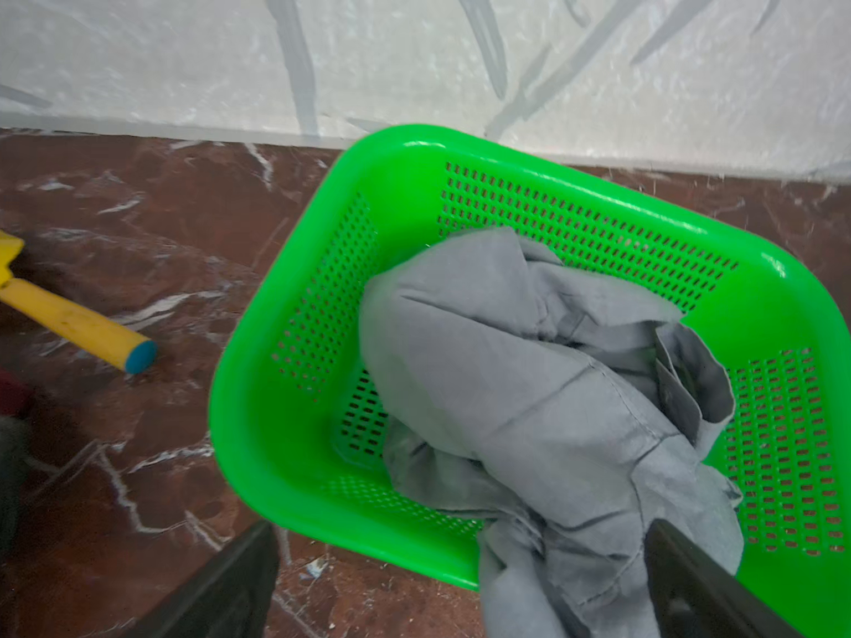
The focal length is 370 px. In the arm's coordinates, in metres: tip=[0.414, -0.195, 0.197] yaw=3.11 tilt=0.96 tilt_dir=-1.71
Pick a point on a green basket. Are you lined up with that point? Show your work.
Green basket: at (419, 150)
Spot straight below the gripper: (427, 545)
Gap right in the image: about -0.014 m
Gap up in the image: about 0.248 m
Image right, in the arm's axes = (cos(yaw), sin(yaw)) = (cos(3.11), sin(3.11)) = (-1.000, 0.032)
Image up, in the arm's axes = (-sin(yaw), cos(yaw)) = (-0.032, -1.000)
Move = gap right * image right + gap up * image up = -0.014 * (-1.000, 0.032) + 0.248 * (-0.032, -1.000) = (0.006, -0.248) m
New position = tip + move = (0.414, -0.195) + (0.006, -0.248) = (0.420, -0.443) m
Length of the move = sqrt(0.006^2 + (-0.248)^2) = 0.248 m
Lined up (within 0.02 m)? 0.248 >= 0.02, so no
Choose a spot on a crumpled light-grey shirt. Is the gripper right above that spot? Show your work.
Crumpled light-grey shirt: at (505, 374)
Spot straight below the gripper: (427, 545)
Gap right in the image: about 0.035 m
Gap up in the image: about 0.070 m
Image right, in the arm's axes = (cos(yaw), sin(yaw)) = (cos(3.11), sin(3.11)) = (-1.000, 0.032)
Image up, in the arm's axes = (-sin(yaw), cos(yaw)) = (-0.032, -1.000)
Move = gap right * image right + gap up * image up = 0.035 * (-1.000, 0.032) + 0.070 * (-0.032, -1.000) = (-0.037, -0.069) m
New position = tip + move = (0.414, -0.195) + (-0.037, -0.069) = (0.377, -0.264) m
Length of the move = sqrt((-0.037)^2 + (-0.069)^2) = 0.078 m
Lined up (within 0.02 m)? 0.078 >= 0.02, so no
